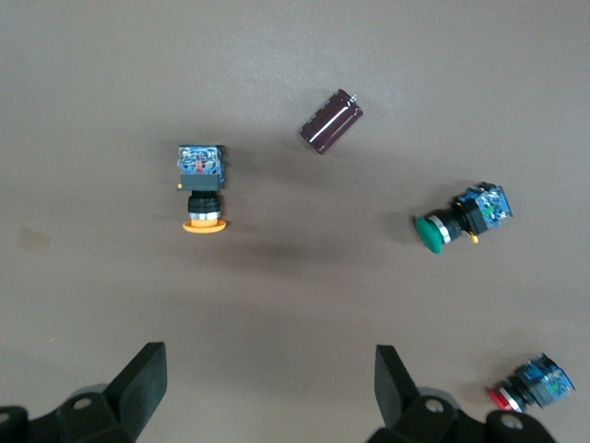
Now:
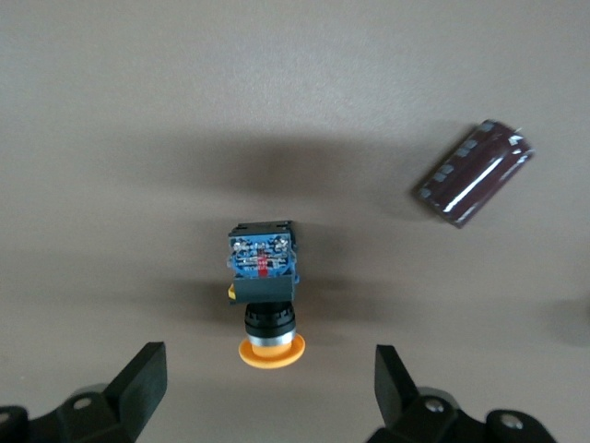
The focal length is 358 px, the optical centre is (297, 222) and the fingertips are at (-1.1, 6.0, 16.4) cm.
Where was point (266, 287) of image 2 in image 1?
[201, 180]
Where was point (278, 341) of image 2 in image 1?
[208, 217]
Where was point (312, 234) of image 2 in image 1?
[235, 155]
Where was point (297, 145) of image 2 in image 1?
[227, 96]
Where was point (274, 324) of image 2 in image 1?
[205, 205]
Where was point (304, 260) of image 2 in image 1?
[229, 172]
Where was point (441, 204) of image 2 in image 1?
[308, 137]
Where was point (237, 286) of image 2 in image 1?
[183, 179]
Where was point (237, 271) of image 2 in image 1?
[183, 169]
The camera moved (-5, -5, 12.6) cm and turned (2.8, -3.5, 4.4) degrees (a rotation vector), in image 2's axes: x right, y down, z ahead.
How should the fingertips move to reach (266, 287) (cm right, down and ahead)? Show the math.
In image 1: (201, 180)
Lens distortion: small
Corrected for the turn = (201, 180) rotated by (-2.8, 3.5, -4.4) degrees = (222, 205)
Shift in y = 205 - 287 = -82 px
Pixels from centre = 205 - 222 = -17 px
Depth = (focal length * move down - pixels from centre * move ahead) / shift = (358 * (-5) - (-17) * 12.6) / (-82) = (-1790 - (-214.2)) / (-82) = -1575.8 / (-82) = 19.2 cm
Right of the camera = (x - centre x) * depth / focal length = (266 - 297) * 19.2 / 358 = -1.7 cm
Down from the camera = (y - centre y) * depth / focal length = (287 - 222) * 19.2 / 358 = 3.5 cm
Offset = (right, down, depth) - fingertips = (-1.7, 3.5, 19.2) - (-1.1, 6.0, 16.4) = (-0.6, -2.5, 2.8) cm
Between the fingers? no
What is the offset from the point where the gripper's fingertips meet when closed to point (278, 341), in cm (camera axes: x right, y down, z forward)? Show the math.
In image 1: (208, 217)
Lens distortion: small
Corrected for the turn = (208, 217) rotated by (-2.8, 3.5, -4.4) degrees = (231, 240)
Shift in y = 240 - 341 = -101 px
Pixels from centre = 240 - 222 = 18 px
Depth = (focal length * move down - pixels from centre * move ahead) / shift = (358 * (-5) - 18 * 12.6) / (-101) = (-1790 - 226.8) / (-101) = -2016.8 / (-101) = 20.0 cm
Right of the camera = (x - centre x) * depth / focal length = (278 - 297) * 20.0 / 358 = -1.1 cm
Down from the camera = (y - centre y) * depth / focal length = (341 - 222) * 20.0 / 358 = 6.6 cm
Offset = (right, down, depth) - fingertips = (-1.1, 6.6, 20.0) - (-1.1, 6.0, 16.4) = (0.0, 0.6, 3.6) cm
Between the fingers? no
